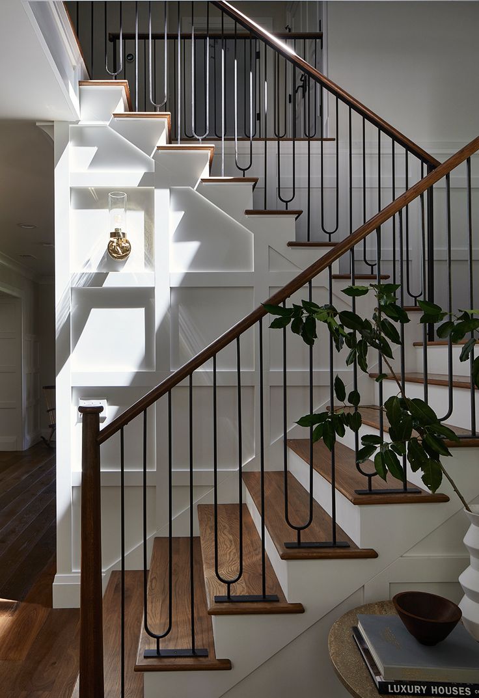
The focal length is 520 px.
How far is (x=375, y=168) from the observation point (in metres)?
3.98

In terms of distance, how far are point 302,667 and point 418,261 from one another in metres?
2.92

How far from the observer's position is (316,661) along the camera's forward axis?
6.48 feet

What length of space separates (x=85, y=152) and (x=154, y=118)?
1.48 feet

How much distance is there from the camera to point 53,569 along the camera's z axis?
3559mm

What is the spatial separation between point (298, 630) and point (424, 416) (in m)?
0.96

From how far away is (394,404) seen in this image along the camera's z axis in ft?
5.53

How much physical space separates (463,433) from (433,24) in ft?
12.2

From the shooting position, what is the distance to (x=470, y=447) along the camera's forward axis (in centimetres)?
197

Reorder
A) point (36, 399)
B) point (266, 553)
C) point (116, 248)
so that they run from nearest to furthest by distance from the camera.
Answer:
point (266, 553) → point (116, 248) → point (36, 399)

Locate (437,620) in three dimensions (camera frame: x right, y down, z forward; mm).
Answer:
(612, 841, 1617)

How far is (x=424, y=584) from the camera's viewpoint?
198 centimetres

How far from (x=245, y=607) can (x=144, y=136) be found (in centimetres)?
256

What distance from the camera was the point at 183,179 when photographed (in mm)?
3088

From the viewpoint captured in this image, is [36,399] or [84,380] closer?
[84,380]

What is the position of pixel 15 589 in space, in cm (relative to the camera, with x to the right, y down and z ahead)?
(-140, 151, 327)

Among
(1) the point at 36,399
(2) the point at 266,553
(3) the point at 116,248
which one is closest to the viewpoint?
(2) the point at 266,553

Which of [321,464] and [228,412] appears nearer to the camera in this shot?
[321,464]

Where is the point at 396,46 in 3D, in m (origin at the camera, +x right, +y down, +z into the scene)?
(1.26, -2.44, 4.20)

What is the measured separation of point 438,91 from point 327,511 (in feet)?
11.6

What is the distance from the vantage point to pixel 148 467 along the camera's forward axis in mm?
3115

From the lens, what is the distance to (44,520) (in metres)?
4.58

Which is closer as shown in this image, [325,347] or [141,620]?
[141,620]
